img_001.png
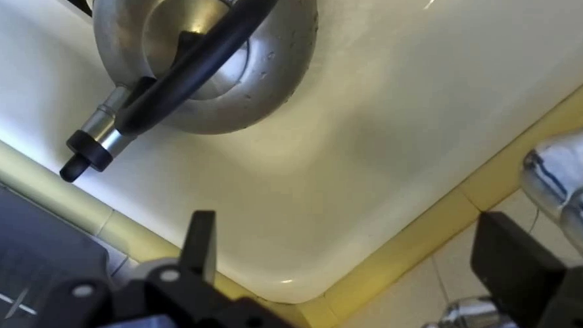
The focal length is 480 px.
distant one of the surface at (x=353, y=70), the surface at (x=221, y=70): surface at (x=353, y=70)
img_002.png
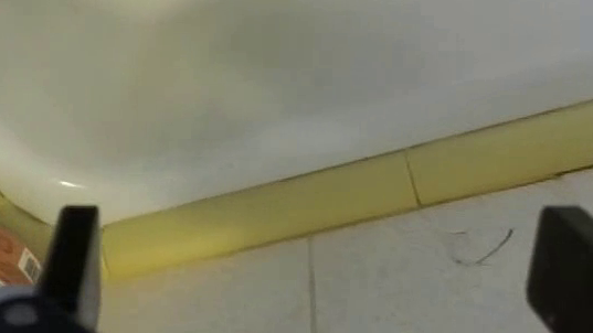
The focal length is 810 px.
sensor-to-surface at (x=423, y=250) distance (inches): 13.8
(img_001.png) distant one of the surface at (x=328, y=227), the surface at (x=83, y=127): surface at (x=328, y=227)
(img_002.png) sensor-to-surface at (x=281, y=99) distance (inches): 15.9
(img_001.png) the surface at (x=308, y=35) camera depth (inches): 15.1
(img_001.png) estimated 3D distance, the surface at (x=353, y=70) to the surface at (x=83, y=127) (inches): 10.3
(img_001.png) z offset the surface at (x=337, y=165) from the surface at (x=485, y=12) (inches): 2.6
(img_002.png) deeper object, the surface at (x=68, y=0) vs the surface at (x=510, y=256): surface at (x=68, y=0)
